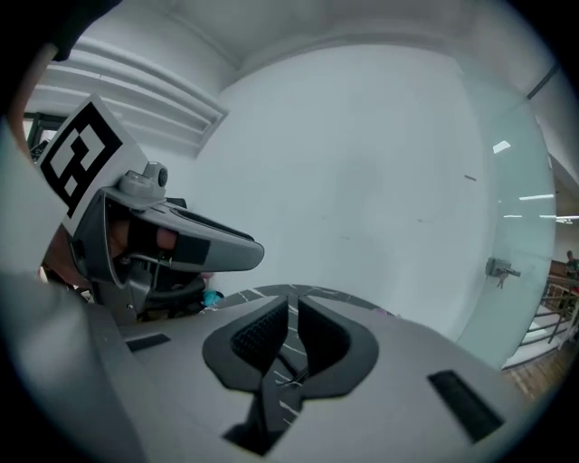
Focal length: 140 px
(1) How far apart are the spot at pixel (234, 227) and the spot at pixel (308, 205) in real space, point to point (cm)? Answer in JSON.
Solution: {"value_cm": 60.9}
(2) please estimate depth for the spot at pixel (308, 205)
Give it in cm. Answer in JSON.
Solution: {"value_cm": 74.0}
(3) How much farther than the spot at pixel (418, 227) is the spot at pixel (234, 227) from the camera (cm)? Answer in JSON.
Solution: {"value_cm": 51.0}
(4) From the camera, how far is the spot at pixel (367, 222) (cm)? Answer in JSON.
Solution: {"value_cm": 60.9}
(5) The spot at pixel (365, 184) is how far from the camera (cm)? Answer in JSON.
Solution: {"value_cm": 60.3}
(6) How far is the spot at pixel (416, 219) from where the picture was taken (cm)? Answer in JSON.
Solution: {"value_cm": 50.1}
(7) I need the actual distance from the spot at pixel (418, 227) to the spot at pixel (366, 121), not the on-screen one. Give it in cm. Answer in JSON.
Solution: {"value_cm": 59.9}
(8) Length of the straight line joining the spot at pixel (367, 222) and the spot at pixel (365, 184) (cm)? Answer in JSON.
Solution: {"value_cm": 18.2}
